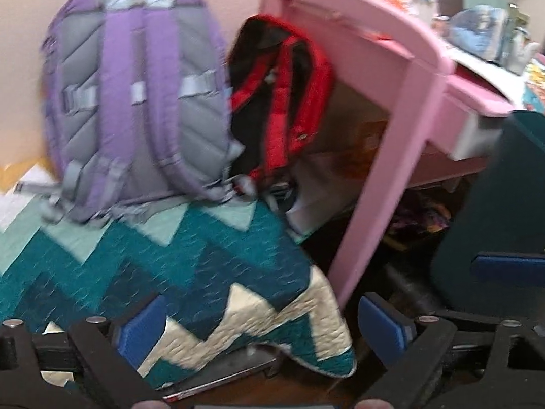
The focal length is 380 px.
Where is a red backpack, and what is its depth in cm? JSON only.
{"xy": [282, 79], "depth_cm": 66.3}
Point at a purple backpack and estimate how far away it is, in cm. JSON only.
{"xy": [135, 72], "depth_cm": 57.6}
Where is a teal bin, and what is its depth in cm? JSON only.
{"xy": [544, 186], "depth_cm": 34.4}
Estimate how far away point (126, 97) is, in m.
0.576
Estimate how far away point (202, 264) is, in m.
0.591
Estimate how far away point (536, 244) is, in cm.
36.7
